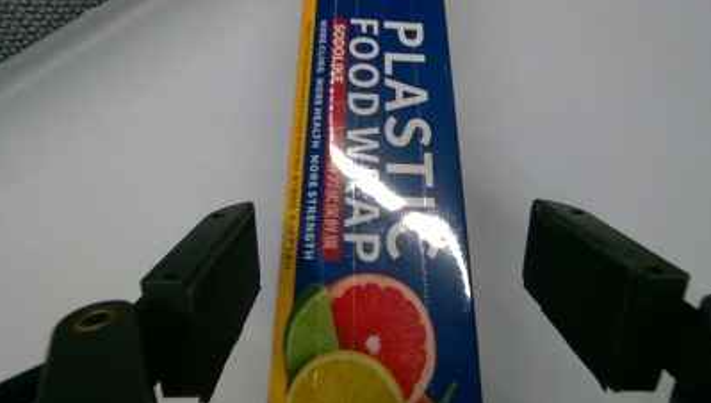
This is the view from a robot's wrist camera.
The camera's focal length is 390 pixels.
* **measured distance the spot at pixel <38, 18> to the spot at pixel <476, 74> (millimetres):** 223
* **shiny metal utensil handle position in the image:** not in frame
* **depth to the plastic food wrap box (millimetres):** 112
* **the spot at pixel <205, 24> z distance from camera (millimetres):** 210
